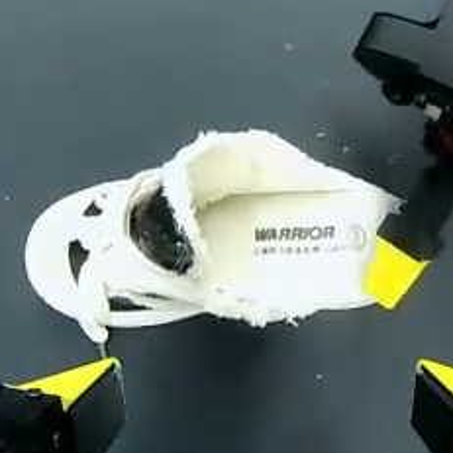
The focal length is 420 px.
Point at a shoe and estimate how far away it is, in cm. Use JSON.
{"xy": [242, 230], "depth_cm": 26.1}
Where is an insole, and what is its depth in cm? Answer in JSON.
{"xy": [287, 250], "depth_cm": 25.7}
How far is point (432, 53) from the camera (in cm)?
18.2
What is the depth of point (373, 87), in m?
0.347
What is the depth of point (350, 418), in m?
0.258
